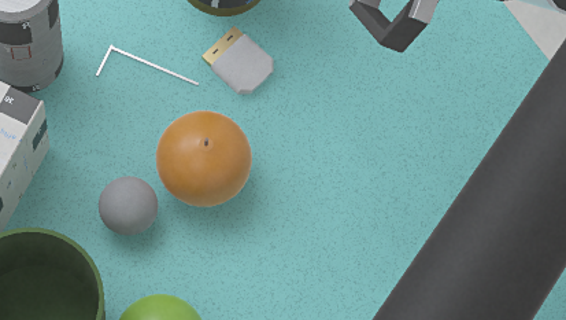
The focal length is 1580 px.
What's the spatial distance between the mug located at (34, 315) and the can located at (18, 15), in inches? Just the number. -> 8.0
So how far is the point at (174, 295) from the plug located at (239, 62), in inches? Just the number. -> 7.2
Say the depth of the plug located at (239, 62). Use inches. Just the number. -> 44.0
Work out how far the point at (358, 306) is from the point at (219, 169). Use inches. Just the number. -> 5.4
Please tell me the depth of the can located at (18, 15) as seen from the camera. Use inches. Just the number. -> 38.7
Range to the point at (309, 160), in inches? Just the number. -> 43.7
